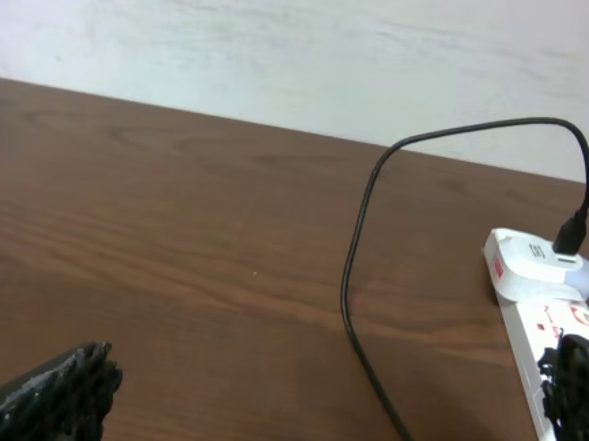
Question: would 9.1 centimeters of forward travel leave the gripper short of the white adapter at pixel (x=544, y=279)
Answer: yes

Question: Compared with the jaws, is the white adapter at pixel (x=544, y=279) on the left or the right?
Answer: Right, as far as I can tell.

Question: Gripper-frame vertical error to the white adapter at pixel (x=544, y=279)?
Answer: Go 10.0 centimeters down.

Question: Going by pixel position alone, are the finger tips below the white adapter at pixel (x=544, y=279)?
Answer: Yes.

